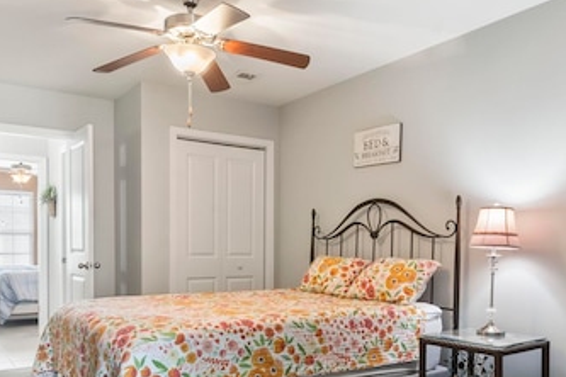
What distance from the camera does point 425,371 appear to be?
311cm

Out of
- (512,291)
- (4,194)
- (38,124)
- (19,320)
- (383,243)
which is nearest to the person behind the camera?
(512,291)

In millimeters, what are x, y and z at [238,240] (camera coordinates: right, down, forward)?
(-429, 523, 5211)

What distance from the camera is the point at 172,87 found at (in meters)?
4.86

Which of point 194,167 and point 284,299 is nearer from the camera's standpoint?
point 284,299

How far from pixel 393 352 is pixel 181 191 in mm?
2557

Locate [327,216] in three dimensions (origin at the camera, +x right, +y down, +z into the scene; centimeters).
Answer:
(40, 27, 479)

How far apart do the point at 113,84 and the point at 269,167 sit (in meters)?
1.65

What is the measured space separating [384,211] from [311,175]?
40.2 inches

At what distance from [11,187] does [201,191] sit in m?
6.02

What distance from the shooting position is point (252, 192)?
536 cm

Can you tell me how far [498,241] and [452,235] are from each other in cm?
66

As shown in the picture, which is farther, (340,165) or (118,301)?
(340,165)

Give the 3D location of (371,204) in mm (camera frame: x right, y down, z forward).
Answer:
(723, 143, 4323)

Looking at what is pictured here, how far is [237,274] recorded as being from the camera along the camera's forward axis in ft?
16.9

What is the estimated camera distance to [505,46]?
339 centimetres

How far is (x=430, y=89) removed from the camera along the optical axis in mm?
3881

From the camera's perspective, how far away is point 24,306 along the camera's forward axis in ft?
24.0

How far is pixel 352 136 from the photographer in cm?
457

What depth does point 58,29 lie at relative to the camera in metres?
3.59

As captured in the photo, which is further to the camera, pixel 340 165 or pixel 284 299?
pixel 340 165

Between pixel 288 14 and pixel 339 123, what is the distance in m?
1.55

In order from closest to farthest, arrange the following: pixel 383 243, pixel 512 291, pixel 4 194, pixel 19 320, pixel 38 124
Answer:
pixel 512 291
pixel 383 243
pixel 38 124
pixel 19 320
pixel 4 194
